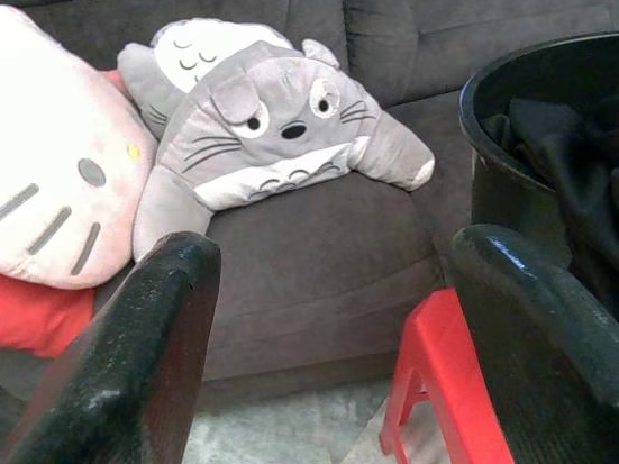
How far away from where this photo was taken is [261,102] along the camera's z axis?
2.079 ft

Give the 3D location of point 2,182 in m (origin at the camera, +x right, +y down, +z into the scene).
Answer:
(-0.341, -0.055, 0.501)

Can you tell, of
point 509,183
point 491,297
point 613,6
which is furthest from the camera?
point 613,6

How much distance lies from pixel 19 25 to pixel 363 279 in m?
0.637

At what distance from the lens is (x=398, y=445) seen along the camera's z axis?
778 millimetres

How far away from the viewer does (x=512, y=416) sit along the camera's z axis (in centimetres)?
8.0

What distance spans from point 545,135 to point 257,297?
1.523 feet

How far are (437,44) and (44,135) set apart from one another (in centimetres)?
75.1

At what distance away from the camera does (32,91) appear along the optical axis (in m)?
0.566

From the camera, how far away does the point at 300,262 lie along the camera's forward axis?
2.144 feet

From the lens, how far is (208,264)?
0.092 meters

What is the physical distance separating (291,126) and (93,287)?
358 mm

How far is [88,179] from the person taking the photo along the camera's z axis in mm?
566

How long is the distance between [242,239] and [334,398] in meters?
0.433

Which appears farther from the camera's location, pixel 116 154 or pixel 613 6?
pixel 613 6

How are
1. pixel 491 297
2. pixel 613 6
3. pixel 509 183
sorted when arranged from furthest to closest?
pixel 613 6 > pixel 509 183 > pixel 491 297

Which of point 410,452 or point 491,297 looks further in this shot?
point 410,452

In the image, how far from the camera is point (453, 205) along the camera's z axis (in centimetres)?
71.1

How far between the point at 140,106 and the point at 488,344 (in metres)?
0.753

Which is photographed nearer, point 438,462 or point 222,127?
point 222,127

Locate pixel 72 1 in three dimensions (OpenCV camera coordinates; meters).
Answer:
(-0.462, -0.449, 0.872)

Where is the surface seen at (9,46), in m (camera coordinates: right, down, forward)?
(-0.418, -0.258, 0.624)

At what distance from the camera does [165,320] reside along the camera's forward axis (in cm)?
6.5
